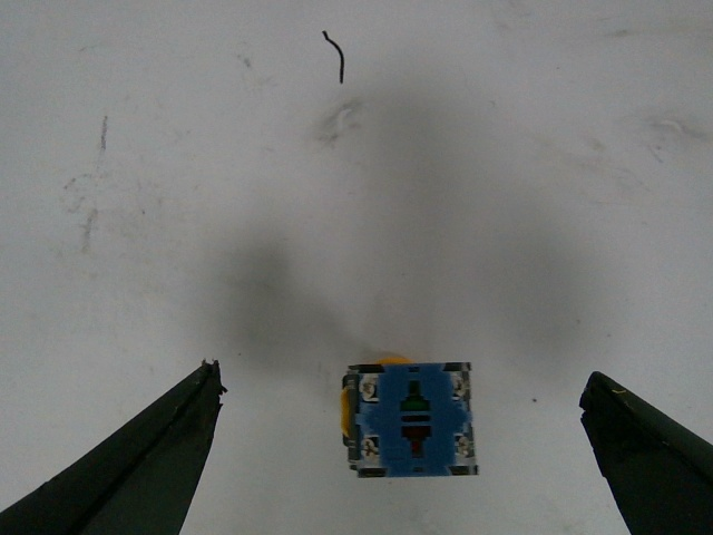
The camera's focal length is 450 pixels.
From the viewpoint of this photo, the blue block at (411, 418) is 11.8 cm away.
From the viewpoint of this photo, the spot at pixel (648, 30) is 24.6 cm away.
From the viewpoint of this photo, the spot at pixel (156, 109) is 22.9 cm away.
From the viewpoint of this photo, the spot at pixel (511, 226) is 21.4 cm away.
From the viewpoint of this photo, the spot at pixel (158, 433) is 7.5 cm away.
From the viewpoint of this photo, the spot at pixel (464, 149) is 22.5 cm away.
